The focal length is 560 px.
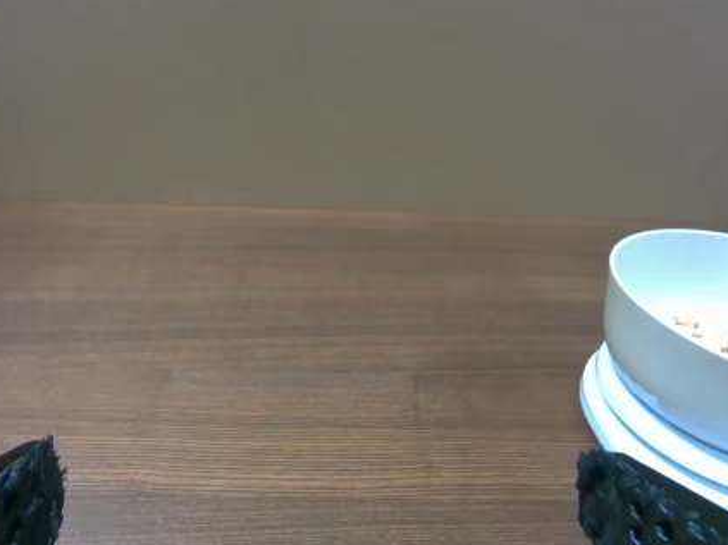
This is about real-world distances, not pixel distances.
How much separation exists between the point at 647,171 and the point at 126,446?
0.59m

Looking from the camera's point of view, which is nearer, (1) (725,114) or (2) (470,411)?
(2) (470,411)

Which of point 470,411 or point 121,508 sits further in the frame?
point 470,411

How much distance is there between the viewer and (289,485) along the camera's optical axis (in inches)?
11.64

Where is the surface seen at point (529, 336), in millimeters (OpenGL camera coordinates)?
(127, -49, -438)

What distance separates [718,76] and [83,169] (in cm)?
66.4

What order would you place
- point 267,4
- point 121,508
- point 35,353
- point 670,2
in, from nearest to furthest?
point 121,508 → point 35,353 → point 267,4 → point 670,2

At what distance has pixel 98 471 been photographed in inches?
11.41

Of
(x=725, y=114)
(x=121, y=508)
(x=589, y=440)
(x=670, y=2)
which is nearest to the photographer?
(x=121, y=508)

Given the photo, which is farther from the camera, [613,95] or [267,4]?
[613,95]

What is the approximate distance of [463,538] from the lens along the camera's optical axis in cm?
27.8

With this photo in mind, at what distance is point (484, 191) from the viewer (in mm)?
631

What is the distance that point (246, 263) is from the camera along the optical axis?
499 millimetres

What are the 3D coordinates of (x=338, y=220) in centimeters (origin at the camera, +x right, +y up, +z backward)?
(-2.8, 5.5, -59.8)

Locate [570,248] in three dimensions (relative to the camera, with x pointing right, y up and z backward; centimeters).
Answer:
(21.0, 2.4, -58.2)

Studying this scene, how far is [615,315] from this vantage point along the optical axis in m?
0.31

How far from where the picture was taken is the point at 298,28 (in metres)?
0.52

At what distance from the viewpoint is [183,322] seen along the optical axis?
1.360 ft

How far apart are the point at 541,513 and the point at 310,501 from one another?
0.12m

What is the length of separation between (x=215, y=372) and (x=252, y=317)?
68 millimetres

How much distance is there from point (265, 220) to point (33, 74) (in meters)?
0.26

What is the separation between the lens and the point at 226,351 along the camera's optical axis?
388mm

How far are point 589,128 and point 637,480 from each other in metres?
0.58
